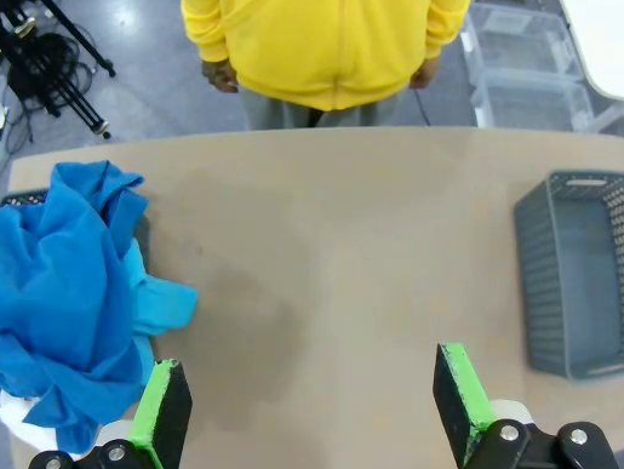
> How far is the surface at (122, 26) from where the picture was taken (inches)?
68.6 inches
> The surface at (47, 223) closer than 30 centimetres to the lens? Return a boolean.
False
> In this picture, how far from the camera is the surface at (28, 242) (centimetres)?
44.9 centimetres
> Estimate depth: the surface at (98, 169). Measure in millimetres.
522 millimetres
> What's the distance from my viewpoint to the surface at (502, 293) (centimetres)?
64.4 centimetres
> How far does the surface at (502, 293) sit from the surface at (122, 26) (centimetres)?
191.6 centimetres
